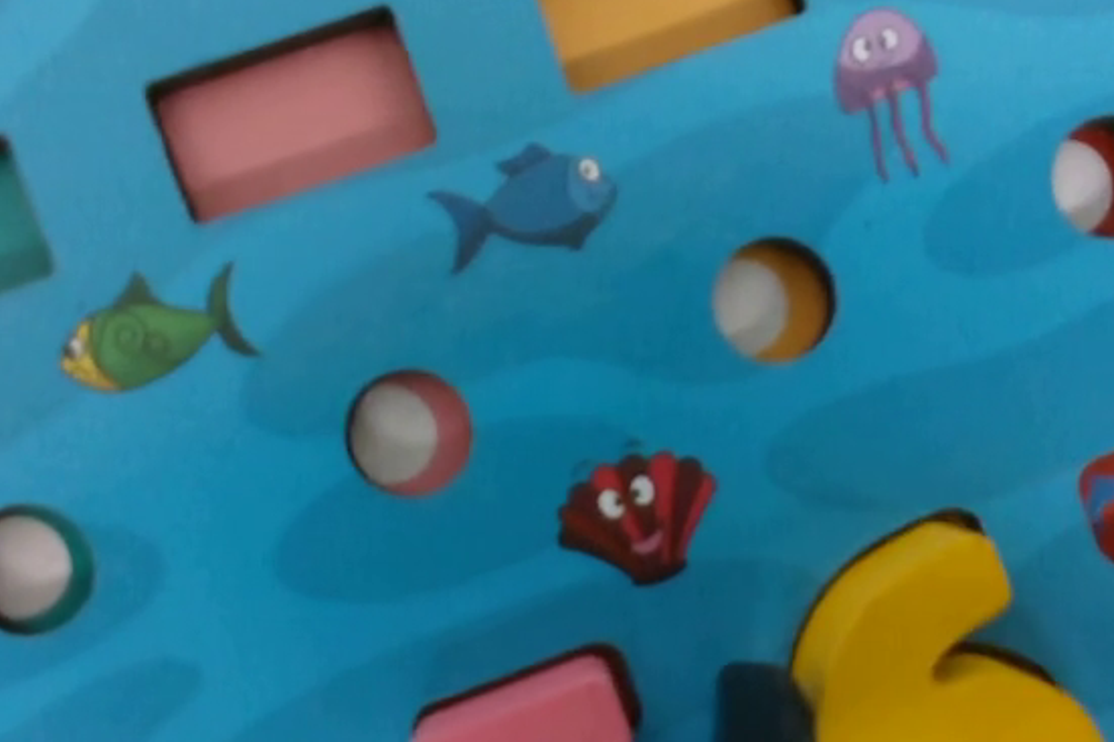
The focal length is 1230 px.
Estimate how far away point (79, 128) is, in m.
0.111
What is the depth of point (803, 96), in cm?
11.8
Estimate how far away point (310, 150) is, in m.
0.116
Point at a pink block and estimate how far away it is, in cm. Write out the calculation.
Location: (257, 134)
Edge pixels: (173, 161), (415, 80)
Span in the image = √((415 - 173)² + (161 - 80)²) = 255 px
Real span ≈ 2.4 cm
Distance from the camera = focal length × real span / span in the image = 1230 × 2.4 / 255 = 11.6 cm
